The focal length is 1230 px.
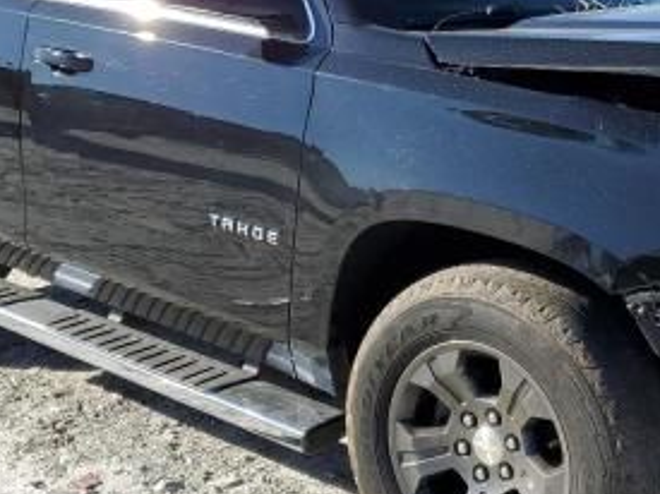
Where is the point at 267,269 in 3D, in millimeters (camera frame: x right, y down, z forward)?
(-172, 62, 3516)

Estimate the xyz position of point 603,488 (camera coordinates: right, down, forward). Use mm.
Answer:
(627, 552, 2820)

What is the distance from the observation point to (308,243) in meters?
3.37

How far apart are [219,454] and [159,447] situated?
0.71 ft

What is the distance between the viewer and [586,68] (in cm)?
282

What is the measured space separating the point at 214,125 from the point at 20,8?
1.07m

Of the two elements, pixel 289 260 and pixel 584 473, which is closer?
pixel 584 473

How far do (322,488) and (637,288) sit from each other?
5.11ft

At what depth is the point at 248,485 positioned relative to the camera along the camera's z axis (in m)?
3.99

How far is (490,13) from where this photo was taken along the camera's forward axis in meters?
3.56

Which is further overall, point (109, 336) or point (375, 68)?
point (109, 336)

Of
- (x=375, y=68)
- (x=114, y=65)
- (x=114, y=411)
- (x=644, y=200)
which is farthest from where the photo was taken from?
(x=114, y=411)

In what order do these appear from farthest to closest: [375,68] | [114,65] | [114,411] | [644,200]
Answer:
[114,411] > [114,65] > [375,68] > [644,200]

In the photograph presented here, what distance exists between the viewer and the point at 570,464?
2.88 metres

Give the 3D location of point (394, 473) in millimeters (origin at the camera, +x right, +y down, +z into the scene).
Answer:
(172, 586, 3254)

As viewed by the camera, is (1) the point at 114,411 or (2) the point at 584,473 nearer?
(2) the point at 584,473

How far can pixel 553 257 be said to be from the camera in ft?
9.48

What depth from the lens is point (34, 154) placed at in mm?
4167

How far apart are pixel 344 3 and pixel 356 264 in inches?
28.8

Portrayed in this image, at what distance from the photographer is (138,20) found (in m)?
3.84

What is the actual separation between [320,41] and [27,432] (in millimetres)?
1889

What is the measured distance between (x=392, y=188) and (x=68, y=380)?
2243 millimetres

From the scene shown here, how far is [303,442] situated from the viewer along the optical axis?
11.0ft
